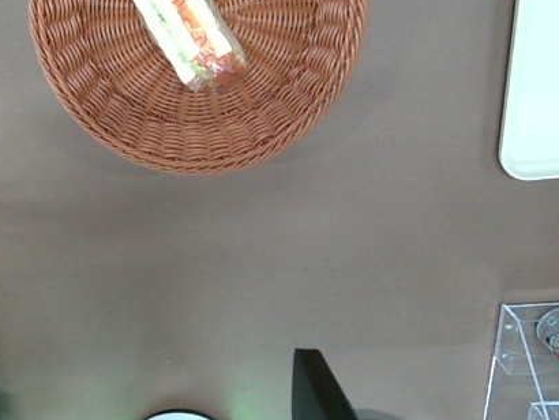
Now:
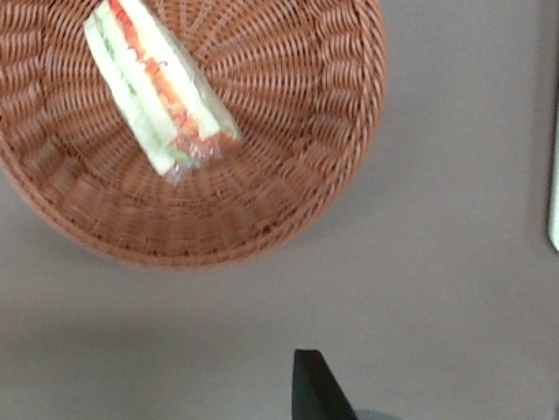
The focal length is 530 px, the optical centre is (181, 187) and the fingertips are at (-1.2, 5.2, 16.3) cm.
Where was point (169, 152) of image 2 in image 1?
[191, 66]
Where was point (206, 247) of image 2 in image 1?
[215, 154]
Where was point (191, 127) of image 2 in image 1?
[209, 47]
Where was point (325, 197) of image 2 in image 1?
[313, 114]
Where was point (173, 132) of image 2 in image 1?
[195, 50]
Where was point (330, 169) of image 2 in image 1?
[318, 92]
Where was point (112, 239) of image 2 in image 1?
[138, 146]
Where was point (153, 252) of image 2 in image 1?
[171, 158]
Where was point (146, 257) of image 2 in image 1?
[165, 161]
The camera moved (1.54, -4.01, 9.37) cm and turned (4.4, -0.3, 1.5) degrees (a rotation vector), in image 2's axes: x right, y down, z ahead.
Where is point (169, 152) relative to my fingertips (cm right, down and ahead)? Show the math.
Match in image 1: (191, 66)
Lens distortion: small
Corrected for the turn = (191, 66) rotated by (-4.4, 0.3, -1.5) degrees = (191, 108)
Shift in y = 108 - 152 = -44 px
Pixels from centre = 108 - 187 = -79 px
Depth = (focal length * move down - pixels from centre * move ahead) / shift = (530 * (-4.01) - (-79) * 9.37) / (-44) = (-2125.3 - (-740.23)) / (-44) = -1385.07 / (-44) = 31.5 cm
Right of the camera = (x - centre x) * depth / focal length = (169 - 181) * 31.5 / 530 = -0.7 cm
Down from the camera = (y - centre y) * depth / focal length = (152 - 187) * 31.5 / 530 = -2.1 cm
From the fingertips = (right, down, depth) - fingertips = (-0.7, -2.1, 31.5) - (-1.2, 5.2, 16.3) = (0.5, -7.3, 15.2) cm
If I closed now, would that point be between the fingertips? no
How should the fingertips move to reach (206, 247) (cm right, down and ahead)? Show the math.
Match in image 1: (215, 154)
Lens distortion: small
Corrected for the turn = (215, 154) rotated by (-4.4, 0.3, -1.5) degrees = (217, 194)
Shift in y = 194 - 247 = -53 px
Pixels from centre = 194 - 187 = 7 px
Depth = (focal length * move down - pixels from centre * move ahead) / shift = (530 * (-4.01) - 7 * 9.37) / (-53) = (-2125.3 - 65.59) / (-53) = -2190.89 / (-53) = 41.3 cm
Right of the camera = (x - centre x) * depth / focal length = (206 - 181) * 41.3 / 530 = 1.9 cm
Down from the camera = (y - centre y) * depth / focal length = (247 - 187) * 41.3 / 530 = 4.7 cm
From the fingertips = (right, down, depth) - fingertips = (1.9, 4.7, 41.3) - (-1.2, 5.2, 16.3) = (3.1, -0.5, 25.0) cm
If I closed now, would that point be between the fingertips? no
